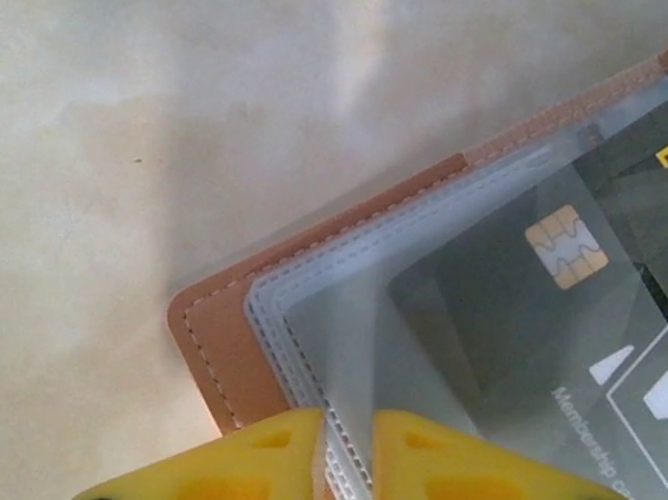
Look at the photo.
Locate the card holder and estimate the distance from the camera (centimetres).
(208, 338), 9.8 centimeters
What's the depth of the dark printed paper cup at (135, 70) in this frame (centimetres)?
not in this picture
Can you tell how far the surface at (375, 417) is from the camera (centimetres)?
9.0
